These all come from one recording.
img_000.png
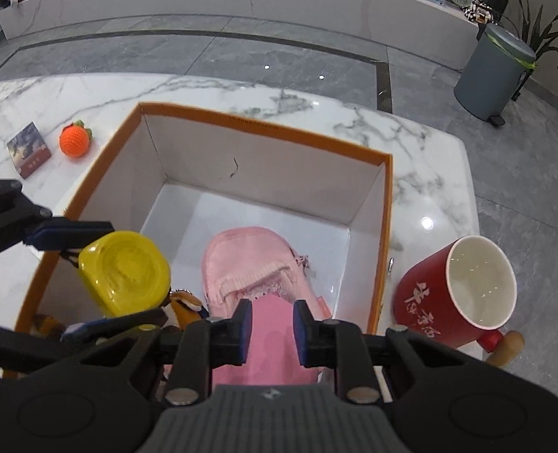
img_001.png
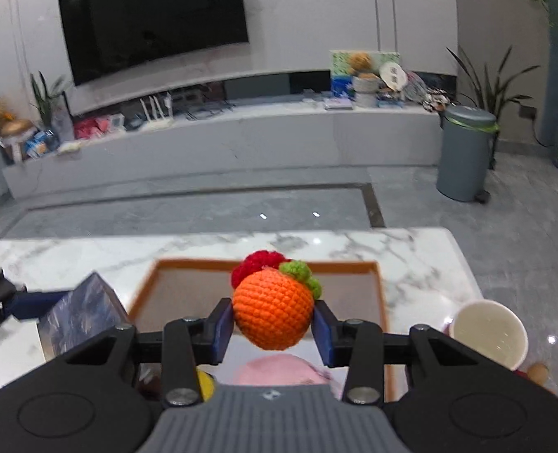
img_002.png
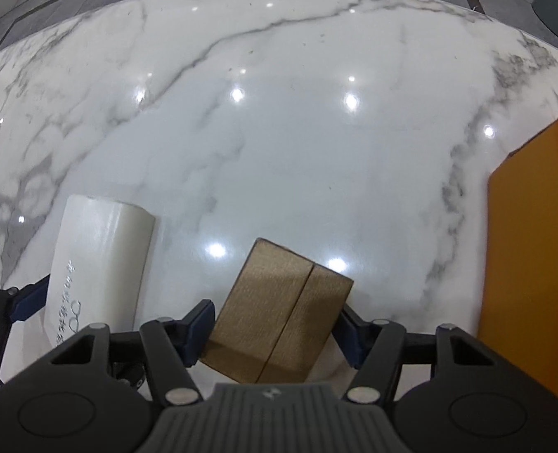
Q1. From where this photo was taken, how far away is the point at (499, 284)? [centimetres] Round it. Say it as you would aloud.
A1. Fourteen centimetres

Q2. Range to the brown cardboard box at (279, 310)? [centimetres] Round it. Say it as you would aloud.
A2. Eleven centimetres

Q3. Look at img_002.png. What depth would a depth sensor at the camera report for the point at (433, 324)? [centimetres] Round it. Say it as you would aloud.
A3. Sixteen centimetres

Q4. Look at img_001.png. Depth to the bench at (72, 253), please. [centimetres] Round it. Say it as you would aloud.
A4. Fifty-one centimetres

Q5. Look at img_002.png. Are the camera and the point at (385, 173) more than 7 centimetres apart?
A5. Yep

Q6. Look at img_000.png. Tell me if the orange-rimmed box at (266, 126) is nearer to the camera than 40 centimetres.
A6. Yep

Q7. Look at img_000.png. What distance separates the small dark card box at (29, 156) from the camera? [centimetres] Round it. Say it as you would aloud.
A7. Thirty-one centimetres

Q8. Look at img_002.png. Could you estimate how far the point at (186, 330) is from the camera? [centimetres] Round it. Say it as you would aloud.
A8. Ten centimetres

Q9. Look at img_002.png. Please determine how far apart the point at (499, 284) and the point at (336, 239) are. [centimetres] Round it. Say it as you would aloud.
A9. Ten centimetres

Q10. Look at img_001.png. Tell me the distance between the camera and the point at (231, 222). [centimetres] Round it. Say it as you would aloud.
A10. One hundred twenty-six centimetres

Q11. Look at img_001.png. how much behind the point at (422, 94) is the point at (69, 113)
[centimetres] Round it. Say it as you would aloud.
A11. Thirty centimetres

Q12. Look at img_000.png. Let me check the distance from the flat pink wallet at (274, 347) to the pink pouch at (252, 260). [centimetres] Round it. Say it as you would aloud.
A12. Eight centimetres

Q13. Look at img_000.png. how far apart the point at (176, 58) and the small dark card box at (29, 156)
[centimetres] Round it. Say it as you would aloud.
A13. Ninety-eight centimetres

